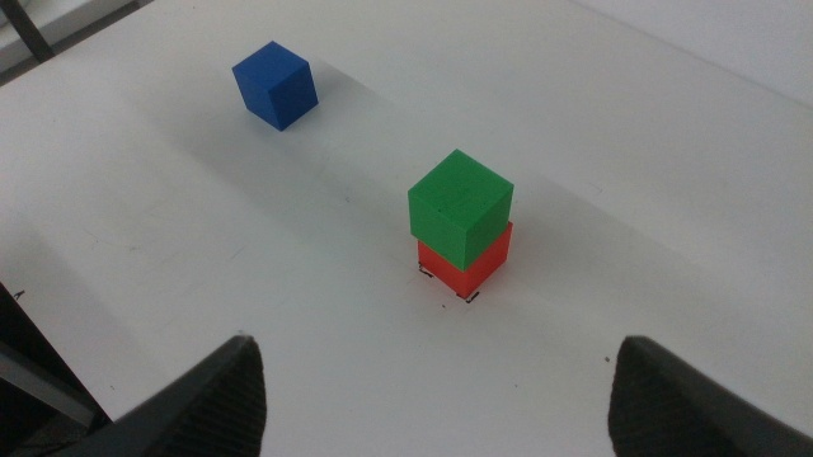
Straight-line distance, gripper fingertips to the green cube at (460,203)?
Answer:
26.3 centimeters
